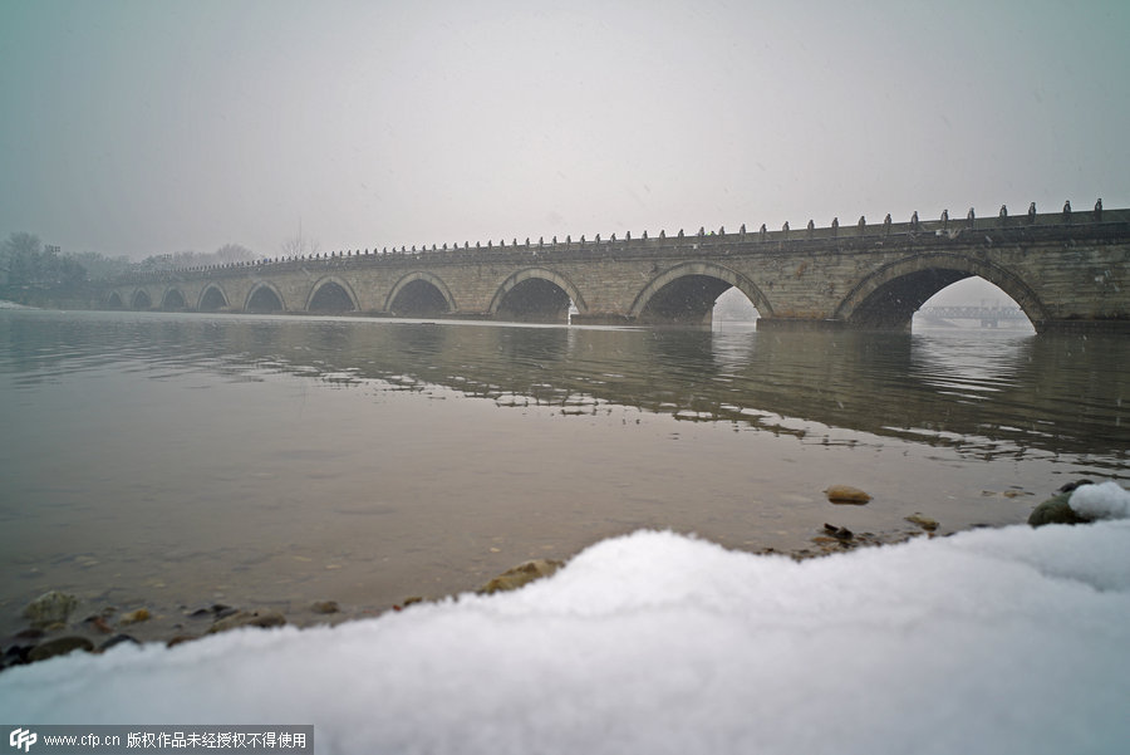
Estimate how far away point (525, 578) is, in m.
2.438
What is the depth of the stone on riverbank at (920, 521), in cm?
333.2
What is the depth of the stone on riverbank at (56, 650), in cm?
191.0
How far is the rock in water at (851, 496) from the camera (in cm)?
373.8
